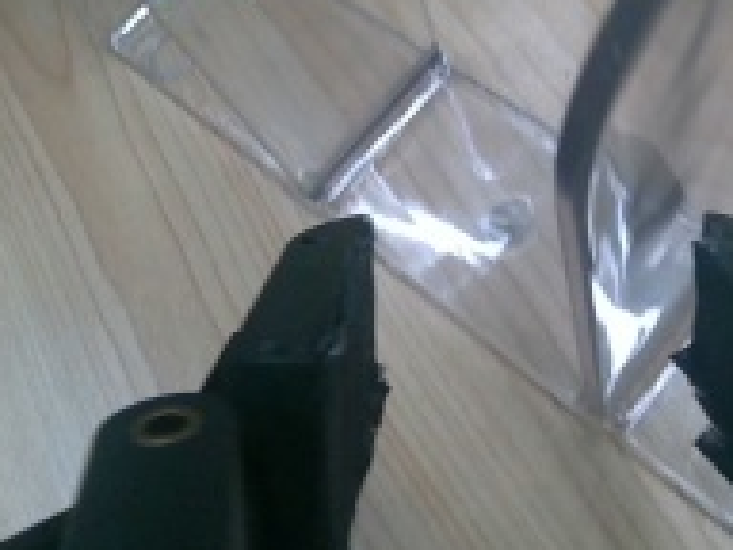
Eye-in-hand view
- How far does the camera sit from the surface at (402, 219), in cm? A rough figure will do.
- 19 centimeters
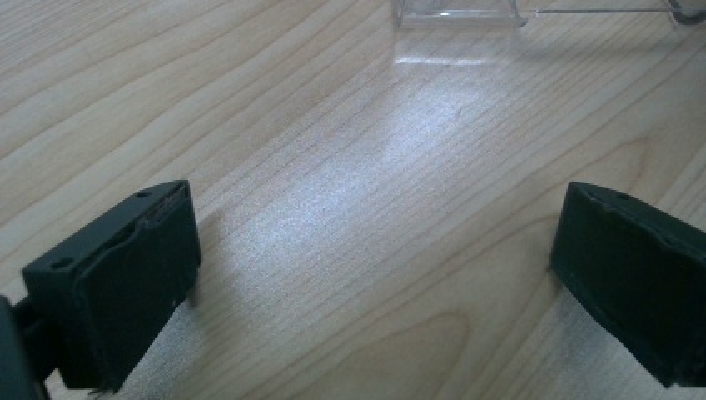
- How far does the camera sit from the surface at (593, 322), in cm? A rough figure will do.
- 9 centimeters
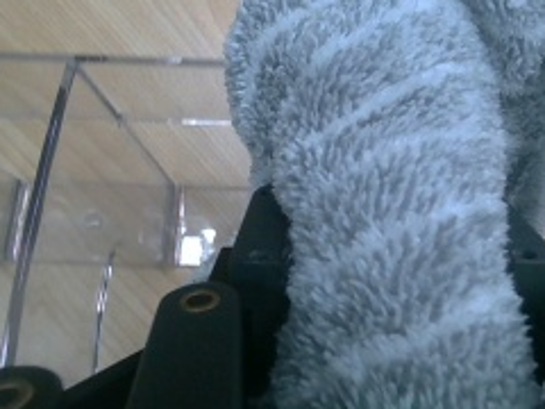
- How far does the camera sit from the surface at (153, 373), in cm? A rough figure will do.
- 6 centimeters
